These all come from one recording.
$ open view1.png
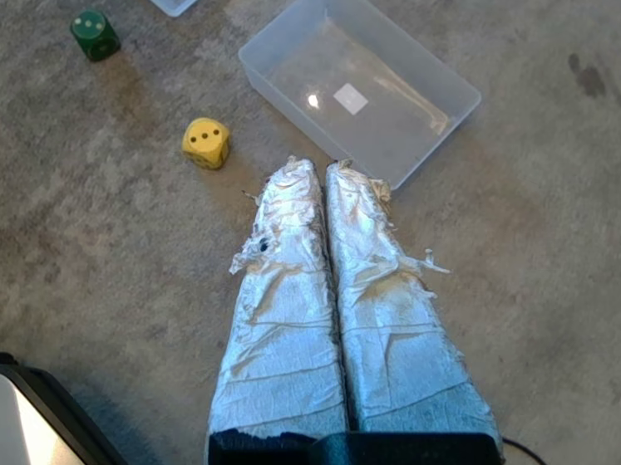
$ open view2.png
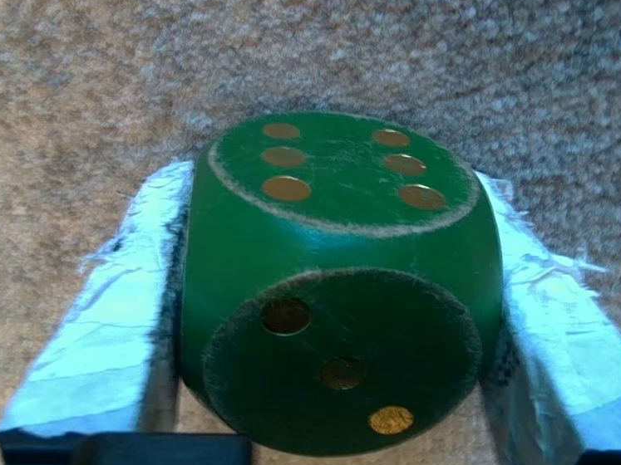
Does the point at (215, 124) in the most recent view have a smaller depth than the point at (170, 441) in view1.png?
yes
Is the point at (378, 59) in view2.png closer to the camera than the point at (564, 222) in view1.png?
yes
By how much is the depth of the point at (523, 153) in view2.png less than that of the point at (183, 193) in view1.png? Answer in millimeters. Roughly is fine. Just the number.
579
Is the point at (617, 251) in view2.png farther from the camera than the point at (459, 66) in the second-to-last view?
no
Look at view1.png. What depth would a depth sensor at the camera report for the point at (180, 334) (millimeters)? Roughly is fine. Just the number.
655
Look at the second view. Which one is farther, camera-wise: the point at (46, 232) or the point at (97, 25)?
point at (46, 232)
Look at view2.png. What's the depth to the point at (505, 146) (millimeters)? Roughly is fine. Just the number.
114
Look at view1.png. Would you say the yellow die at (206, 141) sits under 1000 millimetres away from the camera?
yes
